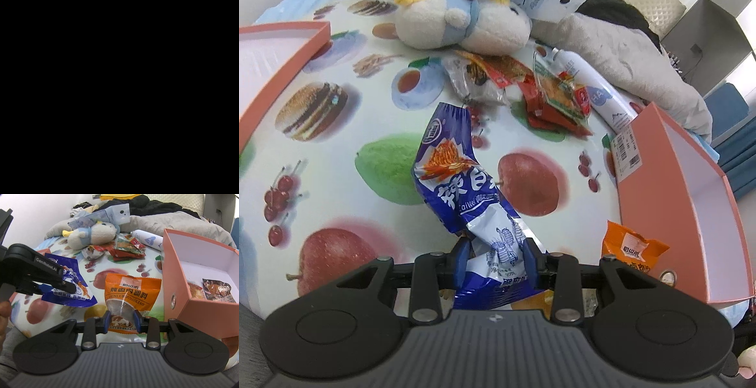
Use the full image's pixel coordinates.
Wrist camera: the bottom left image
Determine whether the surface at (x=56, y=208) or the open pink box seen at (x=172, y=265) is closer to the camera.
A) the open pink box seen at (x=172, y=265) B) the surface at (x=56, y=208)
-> A
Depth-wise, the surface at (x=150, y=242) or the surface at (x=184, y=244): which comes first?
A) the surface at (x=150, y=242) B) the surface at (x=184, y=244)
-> B
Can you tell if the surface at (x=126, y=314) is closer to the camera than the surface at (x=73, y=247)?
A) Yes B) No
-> A
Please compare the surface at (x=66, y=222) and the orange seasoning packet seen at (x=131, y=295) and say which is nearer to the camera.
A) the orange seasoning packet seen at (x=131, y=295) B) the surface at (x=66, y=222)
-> A
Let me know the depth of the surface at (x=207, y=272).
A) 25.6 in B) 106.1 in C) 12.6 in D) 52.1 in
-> C
